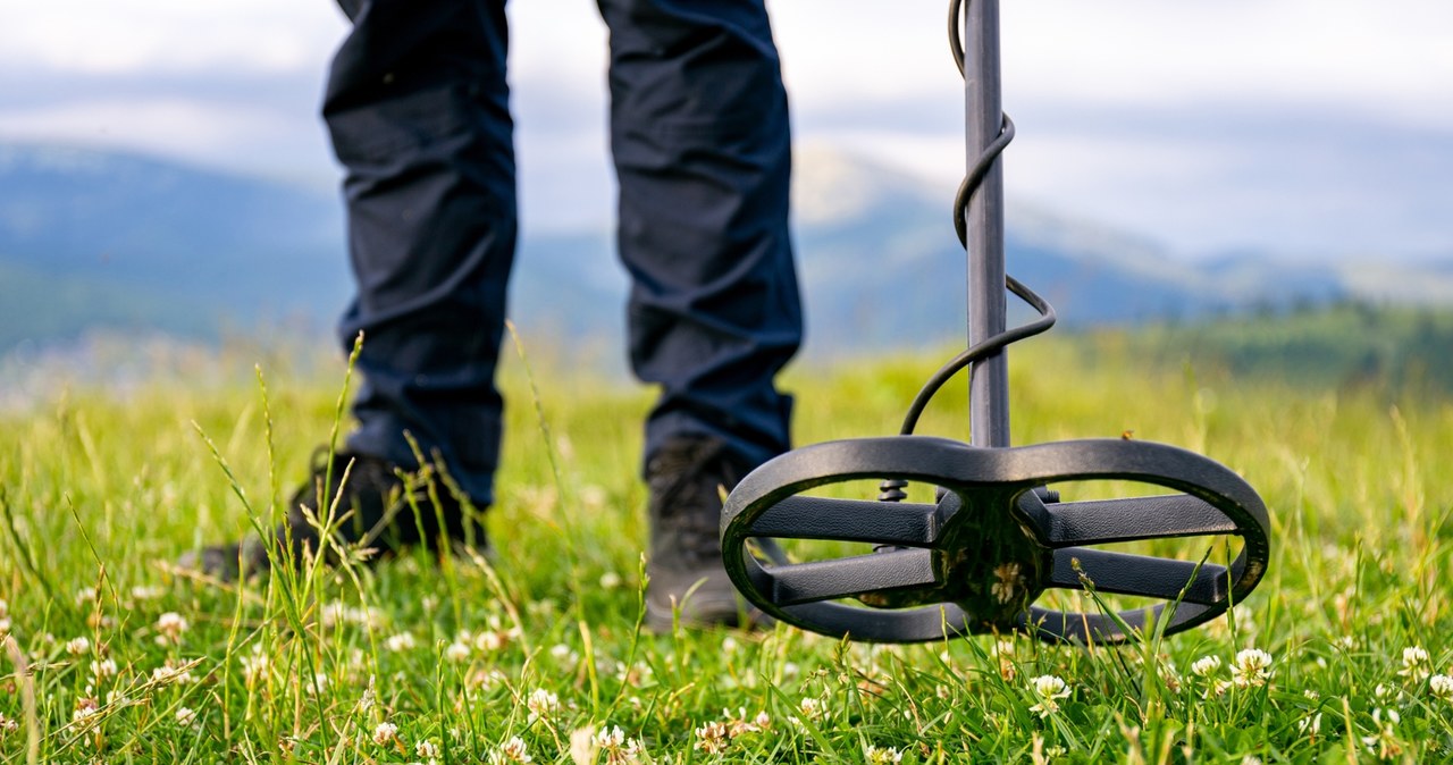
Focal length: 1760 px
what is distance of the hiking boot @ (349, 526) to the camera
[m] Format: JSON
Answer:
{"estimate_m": 1.6}
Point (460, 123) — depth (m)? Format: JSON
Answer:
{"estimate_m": 1.6}
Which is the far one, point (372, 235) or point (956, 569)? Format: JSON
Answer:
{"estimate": "point (372, 235)"}
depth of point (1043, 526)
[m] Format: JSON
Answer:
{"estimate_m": 1.1}
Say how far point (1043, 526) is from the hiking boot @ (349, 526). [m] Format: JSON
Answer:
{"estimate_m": 0.8}
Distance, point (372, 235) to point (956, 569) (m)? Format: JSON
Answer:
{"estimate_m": 0.7}
